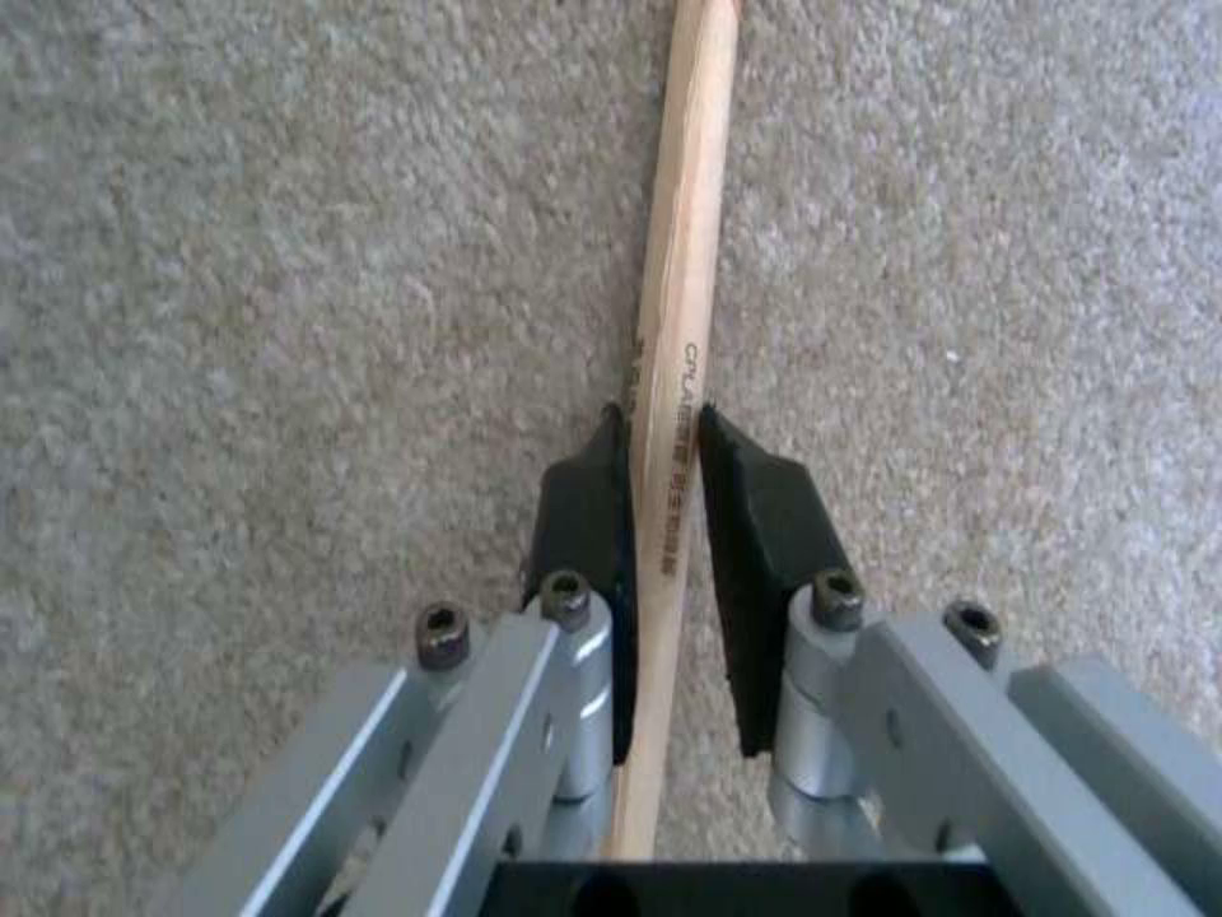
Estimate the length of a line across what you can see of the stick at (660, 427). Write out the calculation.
Actual size ≈ 1.3 cm
Opposite edges: (630, 424), (696, 431)
Size in pixels = √((696 − 630)² + (431 − 424)²) = 66 px
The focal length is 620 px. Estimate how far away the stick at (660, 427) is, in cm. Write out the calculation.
Depth = focal length × actual size ÷ size in pixels = 620 × 1.3 ÷ 66 = 12.2 cm
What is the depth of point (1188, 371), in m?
0.186
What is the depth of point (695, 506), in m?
0.130
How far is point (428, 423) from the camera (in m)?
0.121
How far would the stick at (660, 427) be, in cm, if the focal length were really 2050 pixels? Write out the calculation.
Depth = focal length × actual size ÷ size in pixels = 2050 × 1.3 ÷ 66 = 40.4 cm
